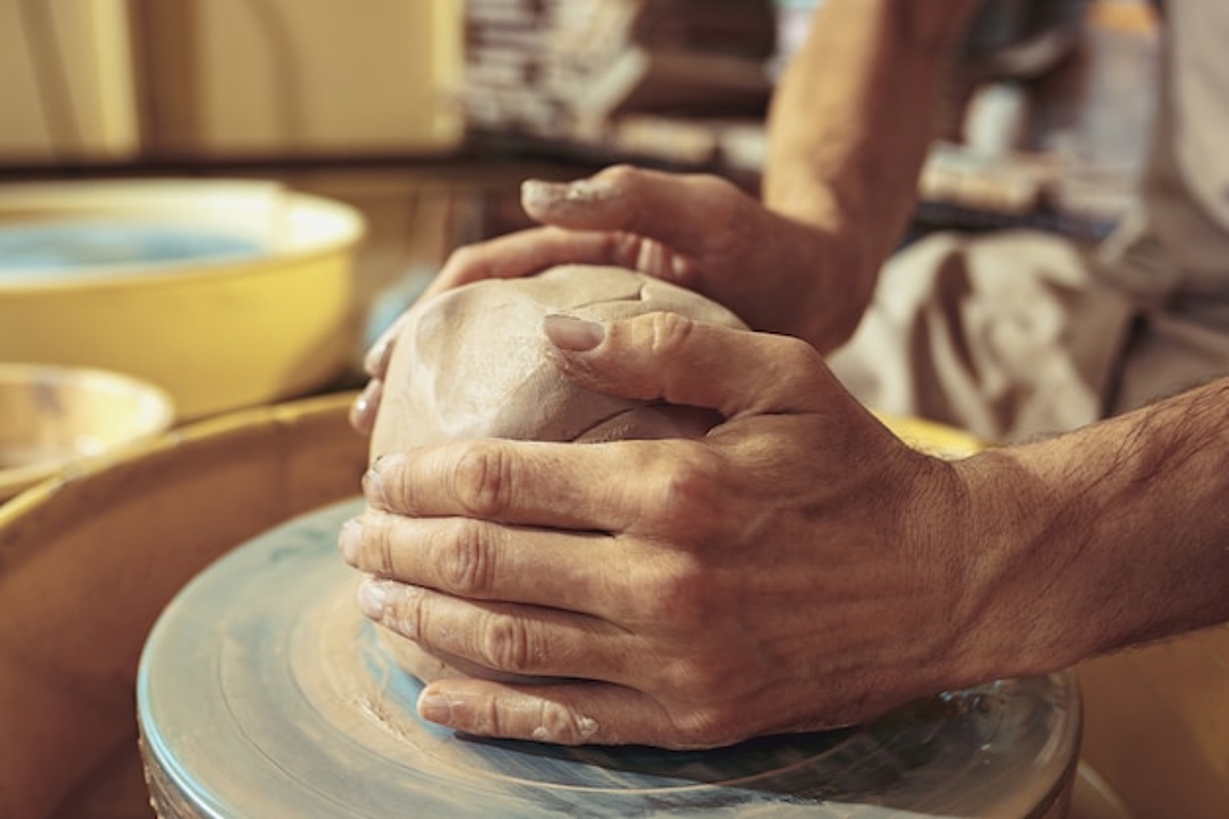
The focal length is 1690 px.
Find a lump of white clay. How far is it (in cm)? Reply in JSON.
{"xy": [517, 380], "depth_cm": 51.8}
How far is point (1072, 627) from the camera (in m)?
0.517
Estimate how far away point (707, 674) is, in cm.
48.3
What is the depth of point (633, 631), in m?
0.483
